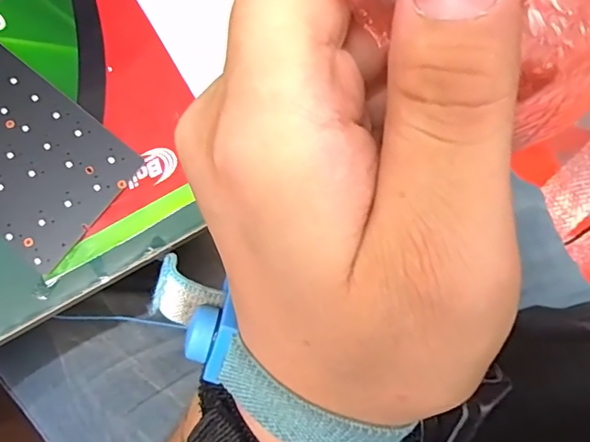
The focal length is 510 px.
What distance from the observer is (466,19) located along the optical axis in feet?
0.29

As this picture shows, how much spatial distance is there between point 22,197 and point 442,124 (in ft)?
0.94

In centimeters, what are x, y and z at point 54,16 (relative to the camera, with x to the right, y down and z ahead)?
(-16.5, -14.1, 32.3)

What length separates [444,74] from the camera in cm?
9.0

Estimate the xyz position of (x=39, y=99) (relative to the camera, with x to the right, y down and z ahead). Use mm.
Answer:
(-167, -80, 311)

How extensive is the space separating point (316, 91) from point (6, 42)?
313 millimetres

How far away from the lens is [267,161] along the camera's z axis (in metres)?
0.09

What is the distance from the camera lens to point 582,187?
3.448 ft

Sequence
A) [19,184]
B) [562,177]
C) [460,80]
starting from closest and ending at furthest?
[460,80] → [19,184] → [562,177]

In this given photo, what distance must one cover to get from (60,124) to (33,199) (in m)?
0.05

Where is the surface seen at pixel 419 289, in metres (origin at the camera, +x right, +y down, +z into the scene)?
(0.021, 0.012, 0.094)

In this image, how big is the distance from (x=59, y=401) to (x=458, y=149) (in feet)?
1.52

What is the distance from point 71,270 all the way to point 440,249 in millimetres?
263

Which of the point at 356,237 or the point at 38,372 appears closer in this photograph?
the point at 356,237

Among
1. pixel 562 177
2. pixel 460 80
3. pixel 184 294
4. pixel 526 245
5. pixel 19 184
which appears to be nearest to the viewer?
pixel 460 80

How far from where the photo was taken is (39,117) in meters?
0.31

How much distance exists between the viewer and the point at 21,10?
0.32 meters

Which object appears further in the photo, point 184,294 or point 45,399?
point 45,399

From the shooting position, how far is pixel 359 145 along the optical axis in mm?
98

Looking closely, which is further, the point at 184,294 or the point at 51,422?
the point at 51,422

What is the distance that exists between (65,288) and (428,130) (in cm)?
27.0

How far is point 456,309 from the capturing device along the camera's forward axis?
94 mm

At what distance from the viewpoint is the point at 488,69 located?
0.09 metres
